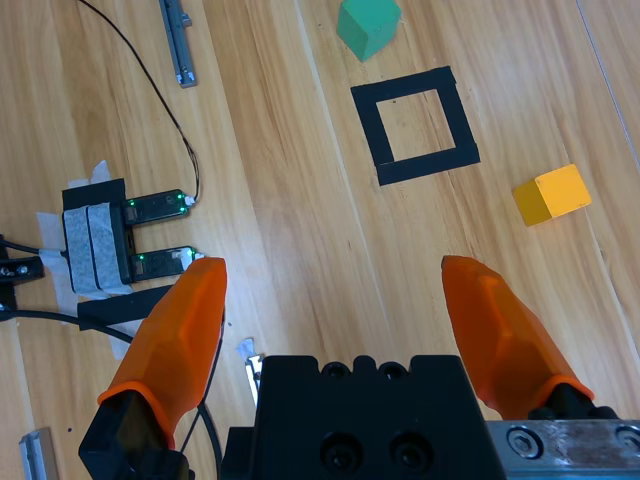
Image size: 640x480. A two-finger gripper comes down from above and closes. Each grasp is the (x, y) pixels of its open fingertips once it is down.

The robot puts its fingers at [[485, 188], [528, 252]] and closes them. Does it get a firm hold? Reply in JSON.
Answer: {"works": false, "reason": "misses"}

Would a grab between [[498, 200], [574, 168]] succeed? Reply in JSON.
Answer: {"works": true}

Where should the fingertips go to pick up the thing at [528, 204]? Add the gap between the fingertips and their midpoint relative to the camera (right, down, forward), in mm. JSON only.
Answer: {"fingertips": [[534, 156], [569, 234]], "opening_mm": 80, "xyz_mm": [218, -50, 366]}

